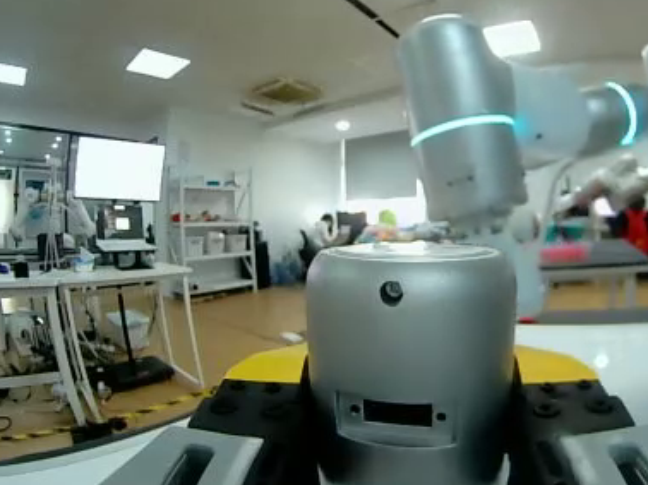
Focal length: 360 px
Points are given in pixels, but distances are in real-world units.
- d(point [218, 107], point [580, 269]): 16 feet
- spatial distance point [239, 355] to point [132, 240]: 4 feet
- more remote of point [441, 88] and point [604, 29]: Point [604, 29]
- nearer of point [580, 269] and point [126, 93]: Point [580, 269]
